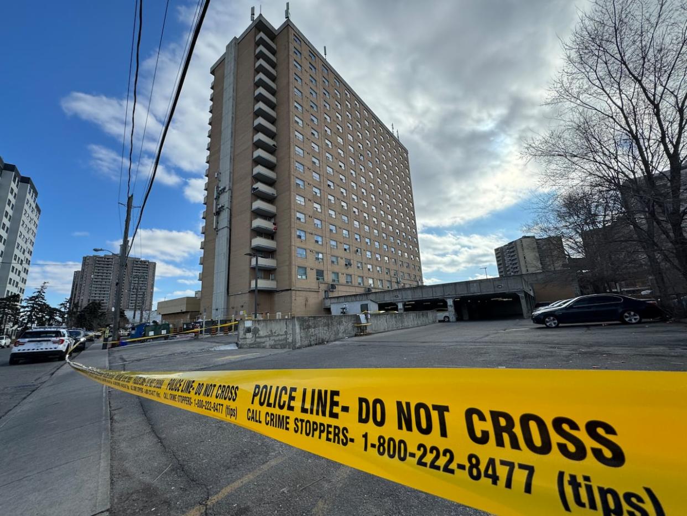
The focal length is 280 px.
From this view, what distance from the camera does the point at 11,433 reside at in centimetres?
405

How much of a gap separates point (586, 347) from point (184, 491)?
9707 millimetres

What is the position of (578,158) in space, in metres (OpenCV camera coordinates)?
(9.74, -4.13, 11.62)

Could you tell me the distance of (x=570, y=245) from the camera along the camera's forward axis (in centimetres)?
2425

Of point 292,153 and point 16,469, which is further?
point 292,153

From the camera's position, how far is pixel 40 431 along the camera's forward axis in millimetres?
3965

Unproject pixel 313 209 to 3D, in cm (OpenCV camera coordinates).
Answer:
(-420, -687, 3981)

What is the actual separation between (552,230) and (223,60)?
53.3 metres

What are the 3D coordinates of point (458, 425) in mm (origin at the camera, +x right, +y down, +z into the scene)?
(510, 741, 1242)

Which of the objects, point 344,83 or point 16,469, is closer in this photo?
point 16,469

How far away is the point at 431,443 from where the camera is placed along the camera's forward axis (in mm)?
1287

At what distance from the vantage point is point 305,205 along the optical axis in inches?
1519

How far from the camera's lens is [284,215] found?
36844 millimetres

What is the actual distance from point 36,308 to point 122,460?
276 feet

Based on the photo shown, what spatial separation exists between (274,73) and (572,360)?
4878cm

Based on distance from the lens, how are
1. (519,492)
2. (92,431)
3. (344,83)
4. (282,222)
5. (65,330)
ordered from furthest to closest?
(344,83), (282,222), (65,330), (92,431), (519,492)

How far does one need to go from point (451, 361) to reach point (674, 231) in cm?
1042

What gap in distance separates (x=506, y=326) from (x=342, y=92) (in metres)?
51.0

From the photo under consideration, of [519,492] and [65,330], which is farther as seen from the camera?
[65,330]

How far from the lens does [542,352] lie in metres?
7.35

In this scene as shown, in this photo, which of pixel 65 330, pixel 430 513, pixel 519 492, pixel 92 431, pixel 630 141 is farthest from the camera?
pixel 65 330

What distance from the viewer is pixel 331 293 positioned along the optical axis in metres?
38.9

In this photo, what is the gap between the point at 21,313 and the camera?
56.6 metres
